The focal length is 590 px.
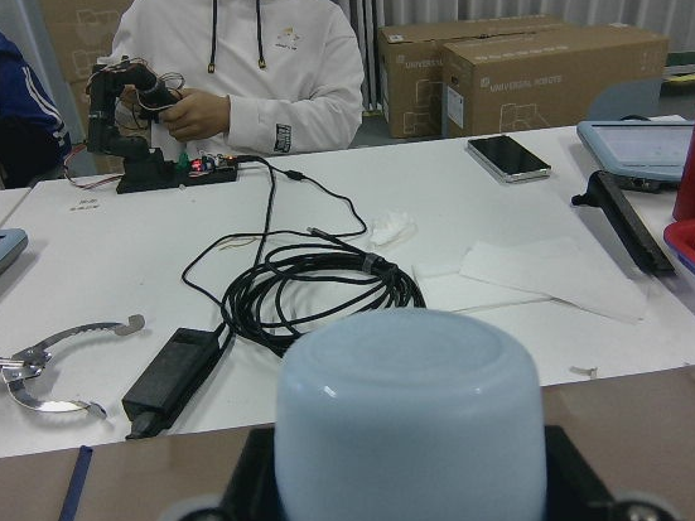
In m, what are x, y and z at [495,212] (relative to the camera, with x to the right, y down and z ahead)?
(0.212, -0.069, 0.836)

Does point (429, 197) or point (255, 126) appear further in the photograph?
point (255, 126)

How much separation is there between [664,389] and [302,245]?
0.45 metres

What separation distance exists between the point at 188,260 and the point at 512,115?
2066 mm

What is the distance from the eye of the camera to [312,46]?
49.88 inches

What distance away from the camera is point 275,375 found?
0.60 metres

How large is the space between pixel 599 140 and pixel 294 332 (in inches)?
24.46

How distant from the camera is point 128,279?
0.77 metres

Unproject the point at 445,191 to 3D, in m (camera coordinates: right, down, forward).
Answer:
(0.152, -0.107, 0.899)

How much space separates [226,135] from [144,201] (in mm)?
295

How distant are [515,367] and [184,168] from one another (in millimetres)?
962

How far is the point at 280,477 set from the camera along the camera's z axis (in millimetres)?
127

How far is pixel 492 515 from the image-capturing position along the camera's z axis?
4.34 inches

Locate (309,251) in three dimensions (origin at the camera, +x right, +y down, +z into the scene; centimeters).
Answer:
(-5.1, -1.2, 78.6)

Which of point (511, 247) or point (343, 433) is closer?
point (343, 433)

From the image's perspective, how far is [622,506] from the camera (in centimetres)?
11.3

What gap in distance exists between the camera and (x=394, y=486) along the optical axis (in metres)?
0.11

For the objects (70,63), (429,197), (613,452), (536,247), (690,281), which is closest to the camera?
(613,452)

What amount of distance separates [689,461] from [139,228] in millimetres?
745

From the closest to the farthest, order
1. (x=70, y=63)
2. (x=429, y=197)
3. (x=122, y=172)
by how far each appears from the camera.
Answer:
(x=429, y=197) < (x=122, y=172) < (x=70, y=63)

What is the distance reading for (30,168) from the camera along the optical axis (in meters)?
1.28

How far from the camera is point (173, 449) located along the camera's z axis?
43.5cm
